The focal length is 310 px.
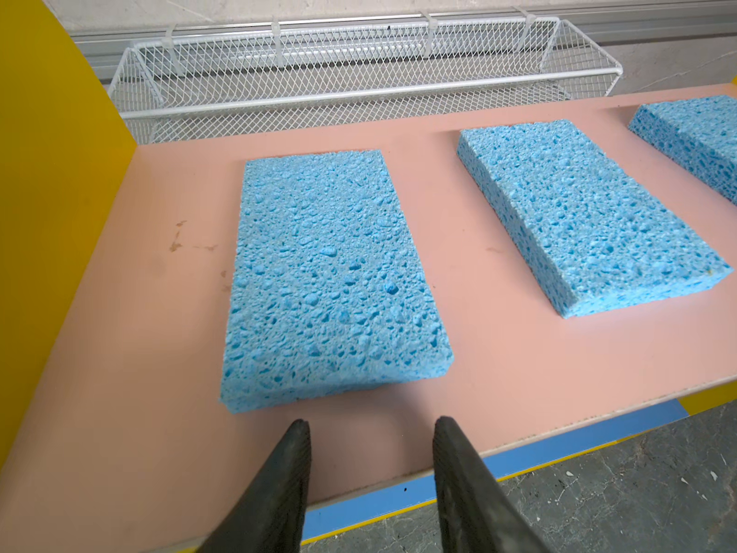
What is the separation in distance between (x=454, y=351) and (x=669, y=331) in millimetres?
89

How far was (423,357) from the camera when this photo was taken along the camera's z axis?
0.104 meters

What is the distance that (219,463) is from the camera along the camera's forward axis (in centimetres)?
9.9

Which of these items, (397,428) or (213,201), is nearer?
(397,428)

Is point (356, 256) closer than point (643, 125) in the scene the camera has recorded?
Yes

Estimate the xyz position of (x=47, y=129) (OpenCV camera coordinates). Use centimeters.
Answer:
(-13.5, -5.8, 13.0)

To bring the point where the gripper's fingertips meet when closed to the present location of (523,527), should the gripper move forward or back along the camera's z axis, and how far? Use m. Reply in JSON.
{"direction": "back", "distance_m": 0.038}

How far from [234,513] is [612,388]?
0.125m

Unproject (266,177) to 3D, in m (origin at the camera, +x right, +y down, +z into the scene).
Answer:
(-0.052, -0.048, 0.158)

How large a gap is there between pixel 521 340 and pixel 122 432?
0.470ft

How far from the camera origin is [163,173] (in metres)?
0.181

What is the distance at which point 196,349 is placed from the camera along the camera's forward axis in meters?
0.120

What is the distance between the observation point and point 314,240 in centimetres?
13.2

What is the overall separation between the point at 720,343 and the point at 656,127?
14.9 cm

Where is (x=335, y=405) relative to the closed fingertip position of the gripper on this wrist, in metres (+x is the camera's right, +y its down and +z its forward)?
(-0.012, -0.005, 0.012)

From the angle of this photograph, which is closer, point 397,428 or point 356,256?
point 397,428

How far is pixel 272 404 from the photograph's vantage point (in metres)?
0.106

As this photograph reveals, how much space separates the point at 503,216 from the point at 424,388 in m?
0.094

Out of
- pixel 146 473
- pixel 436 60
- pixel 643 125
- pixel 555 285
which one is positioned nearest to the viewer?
pixel 146 473

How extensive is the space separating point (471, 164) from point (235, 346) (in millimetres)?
152

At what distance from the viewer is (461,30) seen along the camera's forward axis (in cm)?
31.0

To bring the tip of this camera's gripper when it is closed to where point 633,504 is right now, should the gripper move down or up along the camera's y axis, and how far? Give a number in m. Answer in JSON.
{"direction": "down", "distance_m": 0.244}

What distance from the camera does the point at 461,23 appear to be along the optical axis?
0.305 metres

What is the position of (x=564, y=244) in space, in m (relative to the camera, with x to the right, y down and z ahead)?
(0.084, -0.013, 0.131)

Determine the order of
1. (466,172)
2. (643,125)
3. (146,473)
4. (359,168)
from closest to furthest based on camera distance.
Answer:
1. (146,473)
2. (359,168)
3. (466,172)
4. (643,125)

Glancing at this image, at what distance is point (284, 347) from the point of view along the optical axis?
10.5 centimetres

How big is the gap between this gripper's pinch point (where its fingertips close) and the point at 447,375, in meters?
0.036
